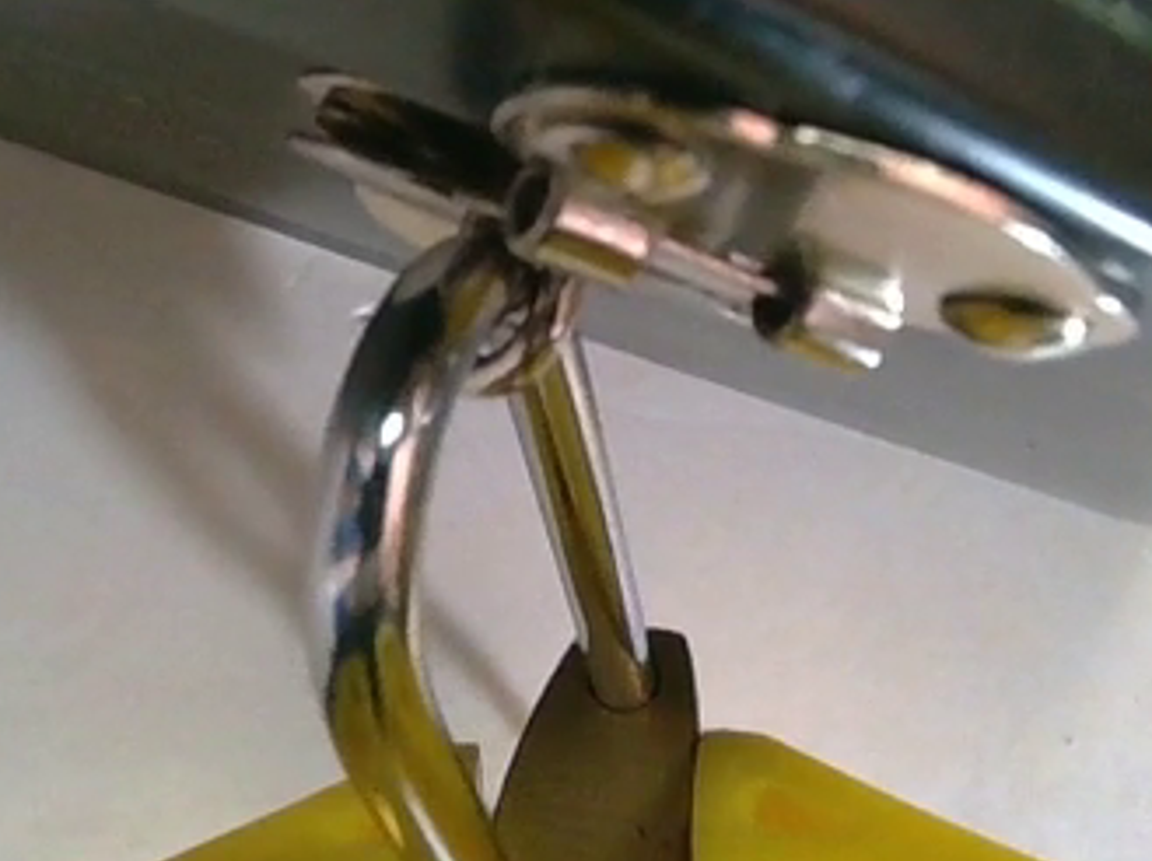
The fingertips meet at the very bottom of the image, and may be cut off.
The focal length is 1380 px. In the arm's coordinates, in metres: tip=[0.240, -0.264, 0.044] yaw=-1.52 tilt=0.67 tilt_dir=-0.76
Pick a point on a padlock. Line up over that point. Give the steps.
Padlock: pixel (590, 785)
Where the gripper would land: (584, 821)
Offset right in the picture ~ -0.002 m
Offset up in the picture ~ 0.004 m
Picture right, in the arm's axes = (cos(yaw), sin(yaw)) = (cos(-1.52), sin(-1.52)) = (0.051, -0.999)
Picture up, in the arm's axes = (-sin(yaw), cos(yaw)) = (0.999, 0.051)
Move = offset right * picture right + offset up * picture up = -0.002 * (0.051, -0.999) + 0.004 * (0.999, 0.051) = (0.004, 0.002) m
New position = tip + move = (0.240, -0.264) + (0.004, 0.002) = (0.244, -0.262) m
Length of the move = sqrt(0.004**2 + 0.002**2) = 0.004 m
Lined up to begin with (within 0.02 m)? 0.004 < 0.02, so yes
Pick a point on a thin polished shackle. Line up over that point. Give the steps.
Thin polished shackle: pixel (379, 523)
Where the gripper would land: (584, 821)
Offset right in the picture ~ -0.025 m
Offset up in the picture ~ 0.026 m
Picture right, in the arm's axes = (cos(yaw), sin(yaw)) = (cos(-1.52), sin(-1.52)) = (0.051, -0.999)
Picture up, in the arm's axes = (-sin(yaw), cos(yaw)) = (0.999, 0.051)
Move = offset right * picture right + offset up * picture up = -0.025 * (0.051, -0.999) + 0.026 * (0.999, 0.051) = (0.025, 0.026) m
New position = tip + move = (0.240, -0.264) + (0.025, 0.026) = (0.265, -0.238) m
Length of the move = sqrt(0.025**2 + 0.026**2) = 0.036 m
Lined up to begin with (within 0.02 m)? 0.036 >= 0.02, so no
